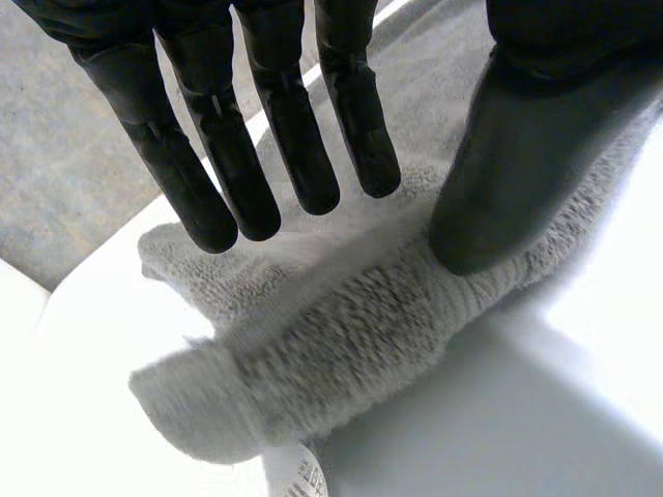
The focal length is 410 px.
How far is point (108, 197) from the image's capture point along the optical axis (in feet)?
2.059

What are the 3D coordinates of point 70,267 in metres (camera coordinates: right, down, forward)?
(-0.414, 0.025, 0.638)

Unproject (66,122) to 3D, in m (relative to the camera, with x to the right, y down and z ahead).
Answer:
(-0.378, -0.184, 0.574)

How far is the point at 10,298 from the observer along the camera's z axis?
542mm

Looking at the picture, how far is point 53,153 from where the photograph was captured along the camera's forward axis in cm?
58.0

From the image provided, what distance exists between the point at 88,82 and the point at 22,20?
93mm

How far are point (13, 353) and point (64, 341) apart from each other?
63 millimetres

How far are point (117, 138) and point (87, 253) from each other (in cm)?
18.8

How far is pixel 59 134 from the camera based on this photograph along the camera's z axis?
575 mm

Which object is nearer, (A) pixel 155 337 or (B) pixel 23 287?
(A) pixel 155 337

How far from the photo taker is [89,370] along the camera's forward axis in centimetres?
41.7

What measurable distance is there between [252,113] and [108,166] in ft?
0.781

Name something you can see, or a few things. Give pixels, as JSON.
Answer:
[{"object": "pale ribbed scrap", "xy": [300, 481]}]

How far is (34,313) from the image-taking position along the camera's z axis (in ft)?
1.840

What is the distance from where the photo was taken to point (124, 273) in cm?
52.7

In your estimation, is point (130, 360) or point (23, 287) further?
point (23, 287)

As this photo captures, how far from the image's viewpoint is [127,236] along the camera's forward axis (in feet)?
1.991
